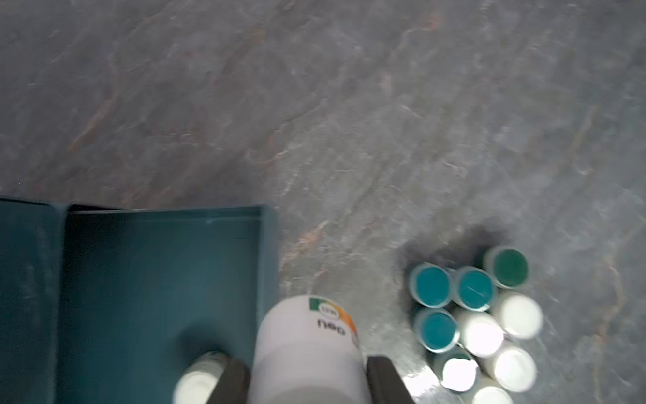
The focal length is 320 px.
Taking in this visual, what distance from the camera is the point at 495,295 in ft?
0.957

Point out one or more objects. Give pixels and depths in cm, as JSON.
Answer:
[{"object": "white paint can", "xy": [310, 381], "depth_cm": 6.6}]

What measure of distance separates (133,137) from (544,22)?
0.431m

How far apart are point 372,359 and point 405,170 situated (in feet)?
0.848

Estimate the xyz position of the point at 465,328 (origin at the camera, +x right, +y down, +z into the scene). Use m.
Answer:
(0.119, 0.099, 0.287)

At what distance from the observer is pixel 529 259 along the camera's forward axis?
1.042 ft

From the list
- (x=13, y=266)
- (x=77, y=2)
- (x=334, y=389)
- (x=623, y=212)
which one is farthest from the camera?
(x=77, y=2)

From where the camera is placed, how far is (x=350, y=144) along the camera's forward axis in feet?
1.067

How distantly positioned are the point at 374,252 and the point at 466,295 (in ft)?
0.275

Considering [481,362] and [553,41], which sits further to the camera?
[553,41]

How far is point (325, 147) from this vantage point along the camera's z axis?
325 millimetres

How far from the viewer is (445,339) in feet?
0.929

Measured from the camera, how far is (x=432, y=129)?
0.325 meters

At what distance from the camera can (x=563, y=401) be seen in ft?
1.015

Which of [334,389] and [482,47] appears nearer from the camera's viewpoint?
[334,389]

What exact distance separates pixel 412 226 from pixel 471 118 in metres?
0.114

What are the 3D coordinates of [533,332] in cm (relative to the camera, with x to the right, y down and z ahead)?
(17.1, 10.0, 28.3)

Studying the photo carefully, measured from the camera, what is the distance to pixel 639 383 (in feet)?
1.015
